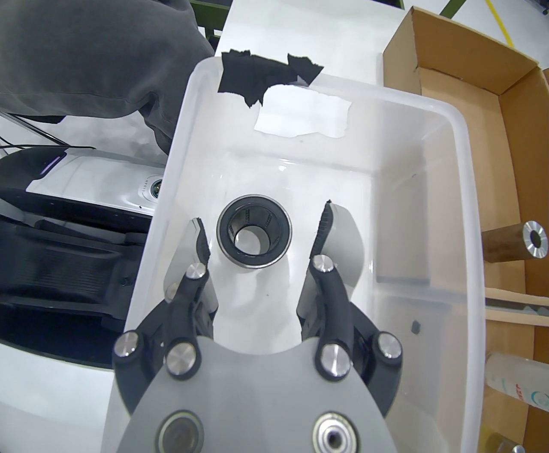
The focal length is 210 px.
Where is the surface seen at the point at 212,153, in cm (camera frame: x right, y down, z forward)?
(-5.9, -7.1, 22.2)

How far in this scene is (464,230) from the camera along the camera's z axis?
0.12 meters

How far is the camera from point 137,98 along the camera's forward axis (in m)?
0.29

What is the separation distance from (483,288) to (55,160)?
71.0cm

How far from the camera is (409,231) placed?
17.1cm

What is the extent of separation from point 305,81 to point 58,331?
654 millimetres

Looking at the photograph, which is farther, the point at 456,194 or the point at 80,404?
the point at 80,404

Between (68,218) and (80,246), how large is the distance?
0.10 m

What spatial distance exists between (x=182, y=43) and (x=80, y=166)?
372mm

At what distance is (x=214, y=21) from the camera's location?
0.48 metres

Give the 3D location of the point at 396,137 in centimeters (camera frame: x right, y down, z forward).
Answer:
(11.5, -7.2, 17.5)

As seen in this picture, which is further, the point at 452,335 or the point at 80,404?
the point at 80,404

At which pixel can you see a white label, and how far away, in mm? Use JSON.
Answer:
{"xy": [305, 114], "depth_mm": 165}

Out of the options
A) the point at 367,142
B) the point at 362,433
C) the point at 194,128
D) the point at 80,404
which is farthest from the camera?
the point at 80,404

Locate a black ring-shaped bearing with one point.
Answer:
[255, 232]

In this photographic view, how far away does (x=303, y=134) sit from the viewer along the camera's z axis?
7.42 inches

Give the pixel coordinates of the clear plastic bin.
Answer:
(454,179)

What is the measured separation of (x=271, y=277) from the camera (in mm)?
200

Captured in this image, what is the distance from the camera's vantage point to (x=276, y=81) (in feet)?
0.46

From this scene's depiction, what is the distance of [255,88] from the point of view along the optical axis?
147 millimetres
